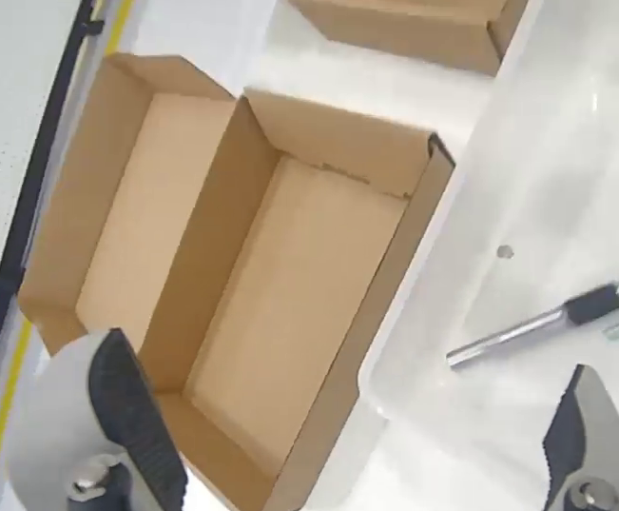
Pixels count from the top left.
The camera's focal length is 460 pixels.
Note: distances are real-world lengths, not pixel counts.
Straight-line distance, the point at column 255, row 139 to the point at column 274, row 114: 1.9 in.
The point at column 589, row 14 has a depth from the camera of 13.1 in.
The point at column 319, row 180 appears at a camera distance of 17.5 in.
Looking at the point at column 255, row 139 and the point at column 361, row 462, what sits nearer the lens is the point at column 361, row 462.
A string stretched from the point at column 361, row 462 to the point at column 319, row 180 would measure 10.1 in.
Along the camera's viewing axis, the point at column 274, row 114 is 17.3 in out.
